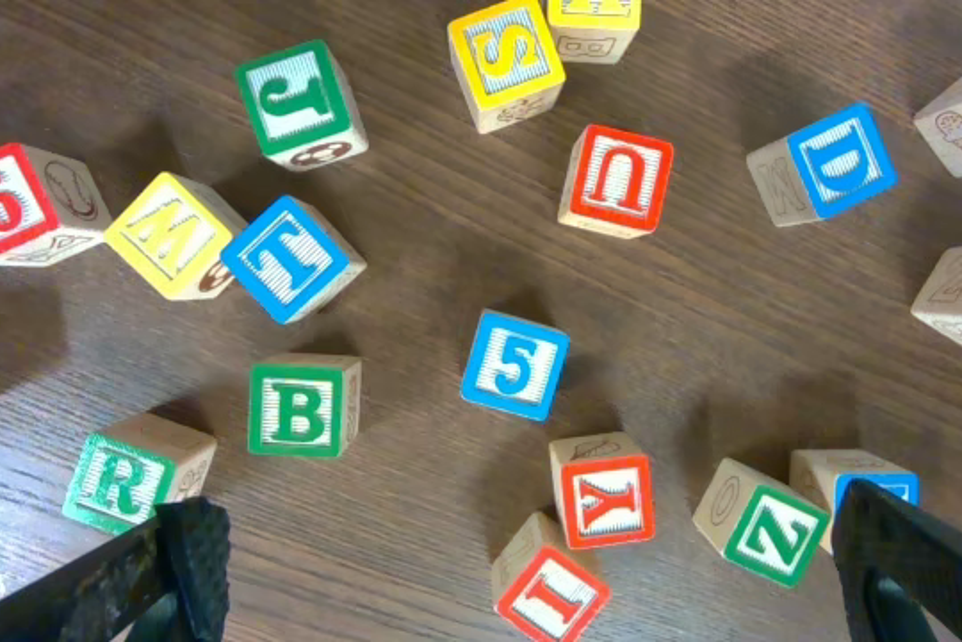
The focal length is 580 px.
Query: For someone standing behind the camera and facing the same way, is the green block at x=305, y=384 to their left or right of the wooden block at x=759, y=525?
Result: left
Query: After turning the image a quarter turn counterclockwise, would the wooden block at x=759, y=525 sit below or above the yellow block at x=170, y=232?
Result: above
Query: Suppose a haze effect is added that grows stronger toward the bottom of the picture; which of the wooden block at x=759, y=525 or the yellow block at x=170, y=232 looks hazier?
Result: the wooden block
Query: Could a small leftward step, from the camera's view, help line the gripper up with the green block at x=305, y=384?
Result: yes
